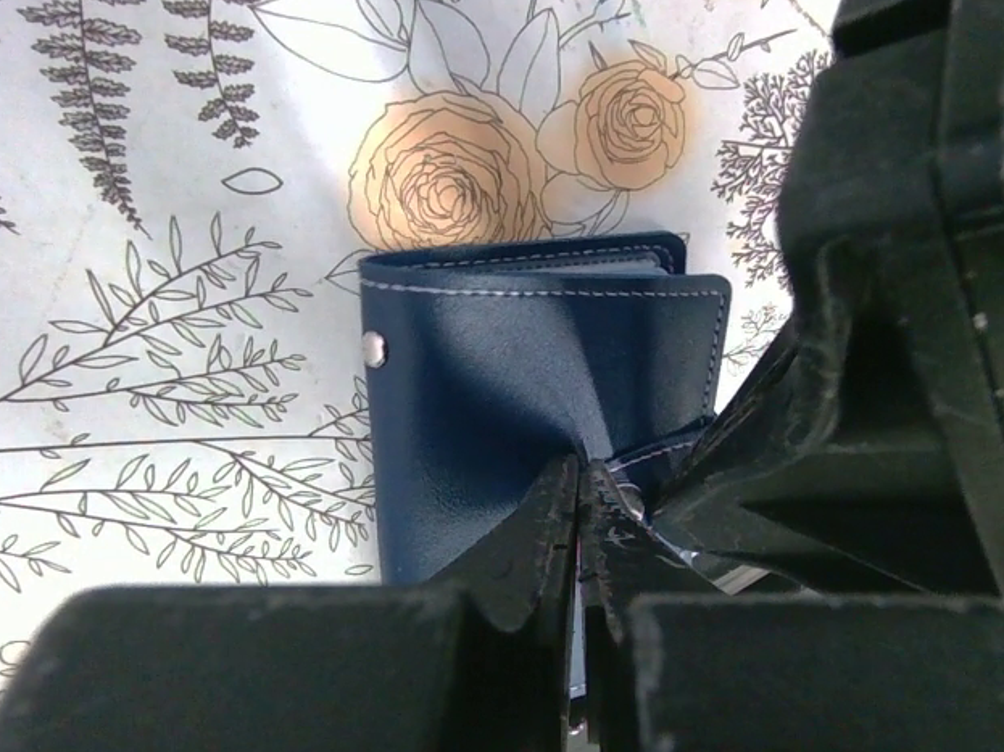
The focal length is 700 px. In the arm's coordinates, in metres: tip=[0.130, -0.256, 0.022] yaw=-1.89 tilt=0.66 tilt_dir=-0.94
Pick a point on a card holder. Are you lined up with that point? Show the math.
Card holder: pixel (545, 342)
Where the gripper would land if lowered straight down: (546, 443)
Gap right in the image ≈ -0.004 m
Gap up in the image ≈ 0.029 m
Image right, in the arm's axes = (cos(yaw), sin(yaw)) = (cos(-1.89), sin(-1.89)) = (-0.314, -0.949)
Image up, in the arm's axes = (-sin(yaw), cos(yaw)) = (0.949, -0.314)
Move = gap right · image right + gap up · image up = -0.004 · (-0.314, -0.949) + 0.029 · (0.949, -0.314) = (0.029, -0.005) m
Goal = tip + move = (0.130, -0.256) + (0.029, -0.005) = (0.159, -0.261) m
Distance to move = √(0.029² + (-0.005)²) = 0.029 m
Lined up (within 0.02 m)? 0.029 ≥ 0.02, so no
